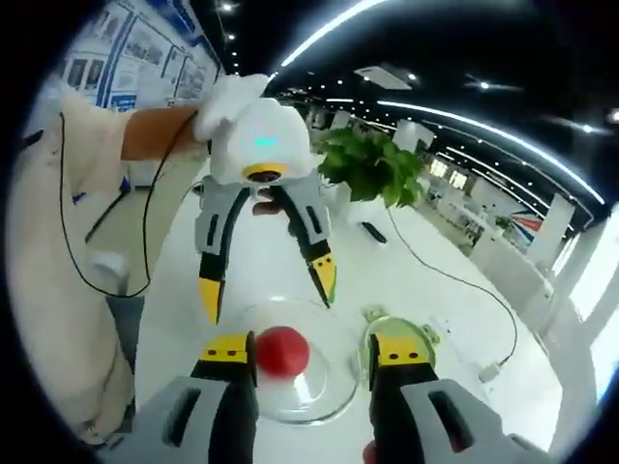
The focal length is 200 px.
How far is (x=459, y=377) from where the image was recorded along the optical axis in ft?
0.884

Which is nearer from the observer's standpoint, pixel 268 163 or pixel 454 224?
pixel 268 163

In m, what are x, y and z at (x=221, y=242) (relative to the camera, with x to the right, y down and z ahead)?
(-0.087, 0.003, 0.162)

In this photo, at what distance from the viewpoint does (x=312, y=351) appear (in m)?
0.271

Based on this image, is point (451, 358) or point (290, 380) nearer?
point (290, 380)

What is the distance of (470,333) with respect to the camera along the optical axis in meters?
0.392

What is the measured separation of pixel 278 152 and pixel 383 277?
1.461 feet

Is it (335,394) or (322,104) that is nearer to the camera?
(335,394)

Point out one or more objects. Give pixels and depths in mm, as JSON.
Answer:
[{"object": "potted plant", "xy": [371, 163], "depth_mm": 519}, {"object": "lid", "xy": [396, 326], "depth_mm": 356}, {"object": "container", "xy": [310, 398], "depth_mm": 205}, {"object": "tomato", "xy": [282, 350], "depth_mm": 207}]

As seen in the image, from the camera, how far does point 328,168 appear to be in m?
0.578

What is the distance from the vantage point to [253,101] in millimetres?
98

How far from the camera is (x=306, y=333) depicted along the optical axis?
29.6 centimetres

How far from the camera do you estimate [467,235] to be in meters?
3.493

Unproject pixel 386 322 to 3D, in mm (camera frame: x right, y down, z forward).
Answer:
(126, 161, 358)

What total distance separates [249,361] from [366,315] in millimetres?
327

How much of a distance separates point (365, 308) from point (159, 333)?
0.361 metres

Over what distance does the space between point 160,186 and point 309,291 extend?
2.267 metres

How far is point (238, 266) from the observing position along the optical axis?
36.5 centimetres
